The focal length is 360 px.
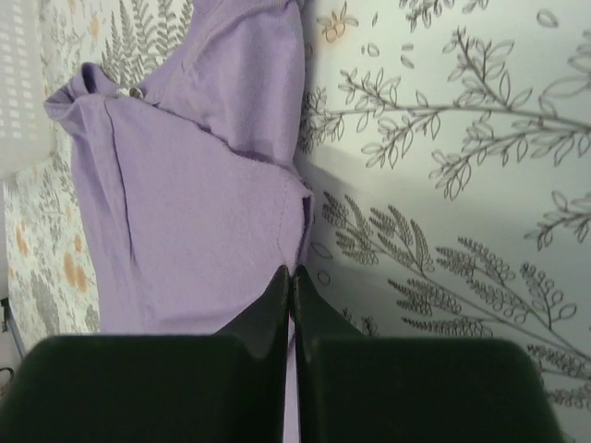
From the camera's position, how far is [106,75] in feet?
0.900

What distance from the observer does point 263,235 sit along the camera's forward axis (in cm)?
16.3

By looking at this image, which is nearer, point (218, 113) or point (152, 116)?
point (218, 113)

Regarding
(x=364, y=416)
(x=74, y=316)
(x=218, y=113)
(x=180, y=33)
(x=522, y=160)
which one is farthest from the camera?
(x=74, y=316)

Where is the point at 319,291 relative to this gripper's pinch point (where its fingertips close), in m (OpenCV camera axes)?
(0.011, 0.008, 0.003)

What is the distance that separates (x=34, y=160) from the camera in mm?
387

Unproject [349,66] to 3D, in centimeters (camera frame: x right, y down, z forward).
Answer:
(1.9, -5.7, 13.0)

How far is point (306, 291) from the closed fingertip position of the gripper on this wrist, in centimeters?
3.9

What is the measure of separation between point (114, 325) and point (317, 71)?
26.7 cm

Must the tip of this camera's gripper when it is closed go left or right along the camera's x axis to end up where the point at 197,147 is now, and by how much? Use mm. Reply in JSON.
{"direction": "left", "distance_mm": 50}

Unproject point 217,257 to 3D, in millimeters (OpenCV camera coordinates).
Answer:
(-41, 17, 191)

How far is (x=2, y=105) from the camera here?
1.170ft

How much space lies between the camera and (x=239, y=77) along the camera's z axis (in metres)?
0.149

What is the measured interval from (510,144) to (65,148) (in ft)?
1.332

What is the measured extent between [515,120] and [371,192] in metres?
0.049

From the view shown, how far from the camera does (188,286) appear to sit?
0.215 m

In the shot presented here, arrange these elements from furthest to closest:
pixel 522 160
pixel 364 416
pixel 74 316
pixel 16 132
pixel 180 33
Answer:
pixel 74 316
pixel 16 132
pixel 180 33
pixel 522 160
pixel 364 416

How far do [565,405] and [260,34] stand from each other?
0.517 feet

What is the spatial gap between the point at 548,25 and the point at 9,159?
0.450m

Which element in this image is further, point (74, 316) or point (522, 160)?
point (74, 316)

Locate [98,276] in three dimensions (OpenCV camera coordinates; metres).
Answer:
(-0.170, 0.044, 0.310)

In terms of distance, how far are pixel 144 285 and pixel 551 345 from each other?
0.772 ft

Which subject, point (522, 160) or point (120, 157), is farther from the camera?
point (120, 157)

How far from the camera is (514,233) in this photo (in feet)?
0.327

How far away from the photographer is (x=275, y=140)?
14.9cm

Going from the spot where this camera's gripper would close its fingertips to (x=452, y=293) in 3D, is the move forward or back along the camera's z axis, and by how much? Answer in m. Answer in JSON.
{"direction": "back", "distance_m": 0.035}

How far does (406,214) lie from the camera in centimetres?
12.1
